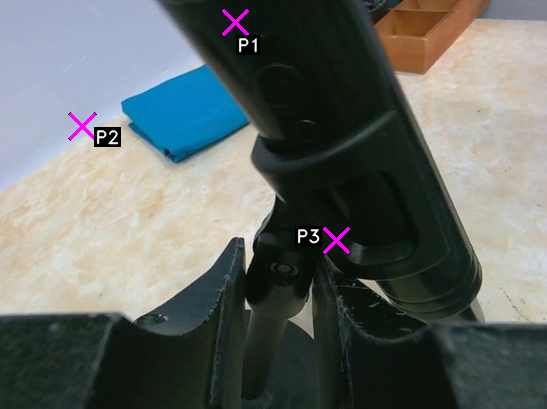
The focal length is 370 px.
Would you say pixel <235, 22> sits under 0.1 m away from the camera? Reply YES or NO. YES
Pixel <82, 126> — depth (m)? 0.617
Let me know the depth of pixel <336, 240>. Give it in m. 0.094
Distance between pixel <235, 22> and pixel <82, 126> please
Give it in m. 0.640
